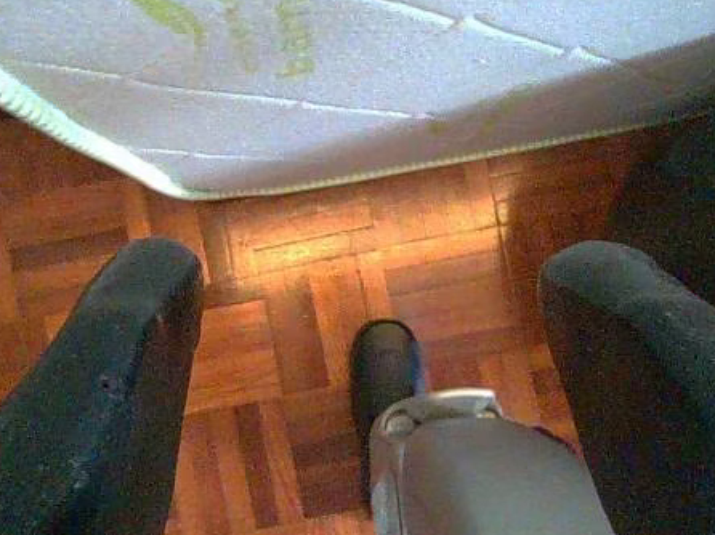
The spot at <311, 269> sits 65.7 cm from the camera.
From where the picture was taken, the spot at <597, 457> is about 9.2 cm away.
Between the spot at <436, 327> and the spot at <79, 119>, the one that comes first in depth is the spot at <79, 119>.
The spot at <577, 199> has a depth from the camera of 64.9 cm.
